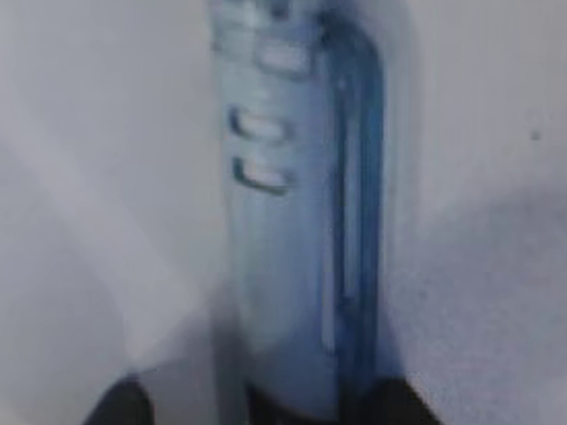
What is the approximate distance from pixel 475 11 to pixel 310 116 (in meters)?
0.019

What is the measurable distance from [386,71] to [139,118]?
2.5cm

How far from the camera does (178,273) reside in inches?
4.32

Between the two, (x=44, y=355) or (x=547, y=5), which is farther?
(x=44, y=355)

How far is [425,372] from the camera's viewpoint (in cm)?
11.6

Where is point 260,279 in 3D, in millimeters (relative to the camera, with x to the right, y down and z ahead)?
(-2, 7, 100)

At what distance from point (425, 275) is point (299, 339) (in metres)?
0.017

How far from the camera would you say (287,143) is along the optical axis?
0.092m

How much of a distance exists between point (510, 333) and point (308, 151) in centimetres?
3.6

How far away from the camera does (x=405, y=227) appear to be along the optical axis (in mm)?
107

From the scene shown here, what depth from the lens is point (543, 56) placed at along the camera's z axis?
0.097 m

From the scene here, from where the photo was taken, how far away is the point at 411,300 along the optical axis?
111 millimetres

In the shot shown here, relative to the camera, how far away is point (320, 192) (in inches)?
3.77

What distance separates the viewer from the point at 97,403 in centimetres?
11.2

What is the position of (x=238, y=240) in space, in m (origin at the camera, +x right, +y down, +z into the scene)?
(-0.004, 0.003, 0.099)

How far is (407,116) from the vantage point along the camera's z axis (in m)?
0.101

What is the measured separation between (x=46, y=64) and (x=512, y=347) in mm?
59

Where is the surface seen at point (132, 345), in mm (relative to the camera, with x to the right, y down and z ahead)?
(-17, 15, 114)

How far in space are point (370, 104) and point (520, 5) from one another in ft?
0.055
